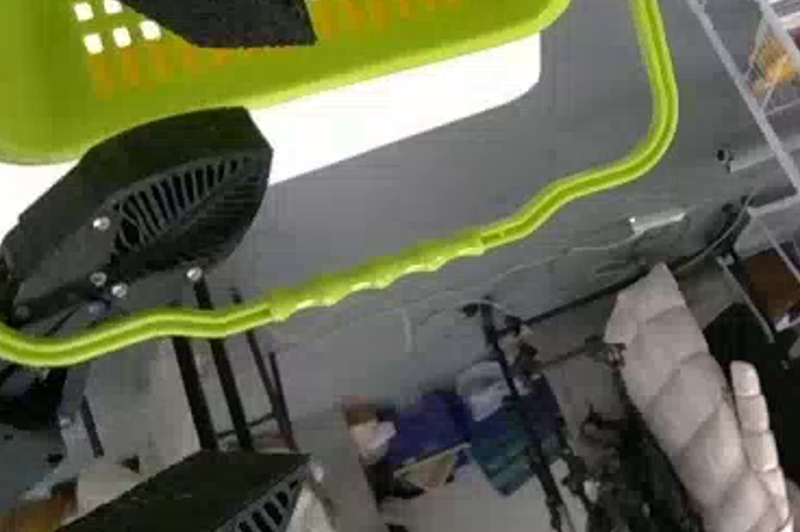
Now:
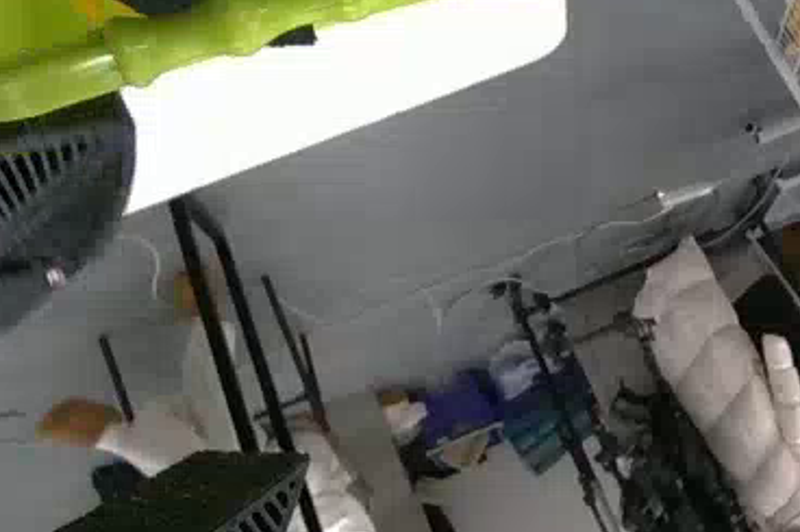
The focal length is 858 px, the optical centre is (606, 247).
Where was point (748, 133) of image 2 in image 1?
[720, 161]
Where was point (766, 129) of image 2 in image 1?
[737, 157]
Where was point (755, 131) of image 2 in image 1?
[726, 159]
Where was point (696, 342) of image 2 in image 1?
[665, 368]
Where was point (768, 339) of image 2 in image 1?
[736, 367]
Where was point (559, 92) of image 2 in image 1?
[534, 119]
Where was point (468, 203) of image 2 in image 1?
[441, 225]
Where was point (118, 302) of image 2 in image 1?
hidden
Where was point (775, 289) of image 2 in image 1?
[744, 317]
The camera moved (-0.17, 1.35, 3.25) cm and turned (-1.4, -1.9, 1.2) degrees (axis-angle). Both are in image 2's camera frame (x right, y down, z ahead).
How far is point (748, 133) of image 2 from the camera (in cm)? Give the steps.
Same point in image 1: (720, 161)
Lens distortion: small
Without the rotation = (720, 161) rotated by (1.4, 1.9, -1.2) degrees = (747, 137)
Shift in y = 137 - 133 = 4 px, too small to triangulate
Depth by eye: about 314.4 cm
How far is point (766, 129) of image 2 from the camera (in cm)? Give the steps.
Same point in image 1: (737, 157)
Lens distortion: small
Without the rotation = (737, 157) rotated by (1.4, 1.9, -1.2) degrees = (765, 132)
Shift in y = 132 - 129 = 3 px, too small to triangulate
Depth by eye: about 304.0 cm
